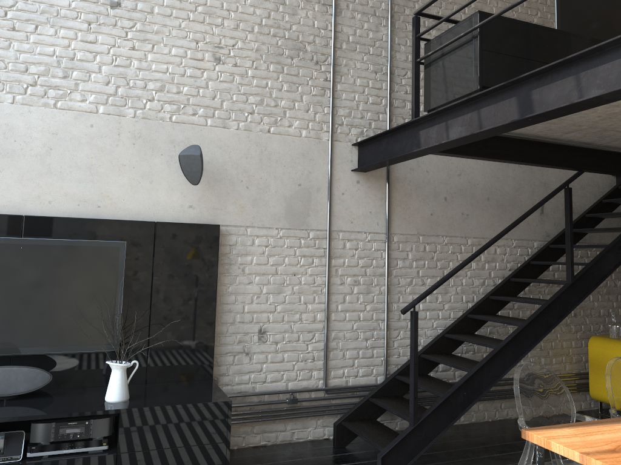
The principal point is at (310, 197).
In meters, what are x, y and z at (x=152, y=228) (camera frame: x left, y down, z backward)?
(1.17, 0.23, -3.97)

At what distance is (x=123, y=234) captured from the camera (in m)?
3.89

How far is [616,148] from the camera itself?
446 centimetres

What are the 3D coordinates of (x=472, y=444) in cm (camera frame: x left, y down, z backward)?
(-132, 203, -439)

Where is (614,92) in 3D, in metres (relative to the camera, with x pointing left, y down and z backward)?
(-1.35, -0.46, -2.37)

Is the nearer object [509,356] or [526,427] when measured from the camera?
[526,427]

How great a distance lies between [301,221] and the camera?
452 centimetres

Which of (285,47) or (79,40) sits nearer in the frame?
(79,40)

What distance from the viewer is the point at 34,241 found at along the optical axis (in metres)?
3.61

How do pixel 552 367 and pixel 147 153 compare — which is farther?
pixel 552 367

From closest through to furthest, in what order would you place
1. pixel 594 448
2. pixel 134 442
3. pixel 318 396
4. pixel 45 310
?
1. pixel 594 448
2. pixel 134 442
3. pixel 45 310
4. pixel 318 396

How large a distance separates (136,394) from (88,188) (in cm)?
149

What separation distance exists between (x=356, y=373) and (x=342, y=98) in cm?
240

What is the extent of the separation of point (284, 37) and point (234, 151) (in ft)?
3.67

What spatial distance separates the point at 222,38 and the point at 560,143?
2836 millimetres

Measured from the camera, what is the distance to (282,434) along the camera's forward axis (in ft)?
14.1

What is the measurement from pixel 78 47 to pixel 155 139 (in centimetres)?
86

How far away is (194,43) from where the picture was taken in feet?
14.1

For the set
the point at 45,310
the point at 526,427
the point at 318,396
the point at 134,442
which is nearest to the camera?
the point at 526,427

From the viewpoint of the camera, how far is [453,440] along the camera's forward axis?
14.7 ft

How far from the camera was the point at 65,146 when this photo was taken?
153 inches

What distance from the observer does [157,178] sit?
162 inches

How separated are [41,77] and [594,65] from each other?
3.55 m
